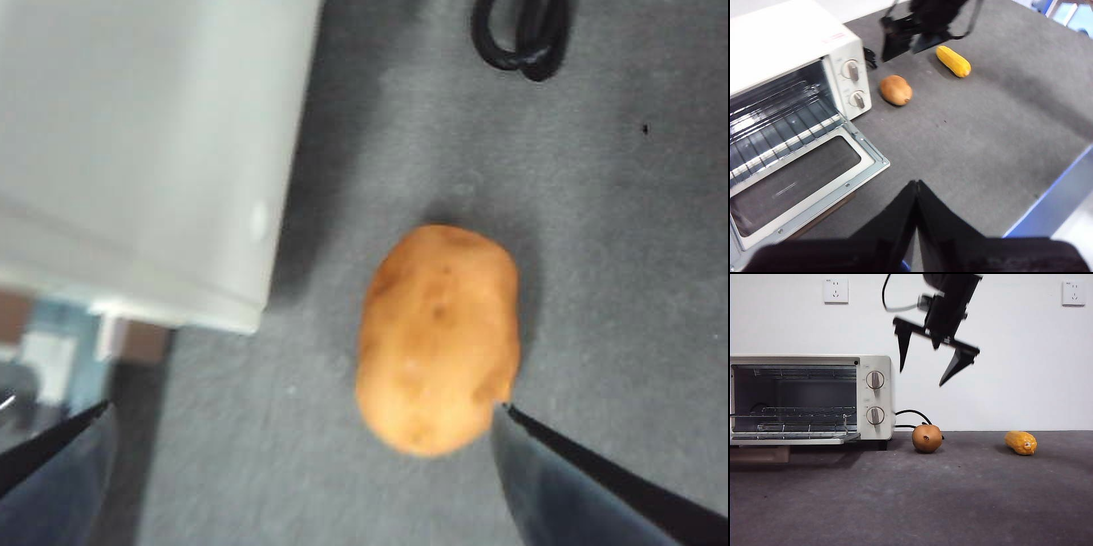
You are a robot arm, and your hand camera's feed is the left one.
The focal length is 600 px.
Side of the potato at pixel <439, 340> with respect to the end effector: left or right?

right

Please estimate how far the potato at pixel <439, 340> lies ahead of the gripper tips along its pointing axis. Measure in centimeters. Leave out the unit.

9.0

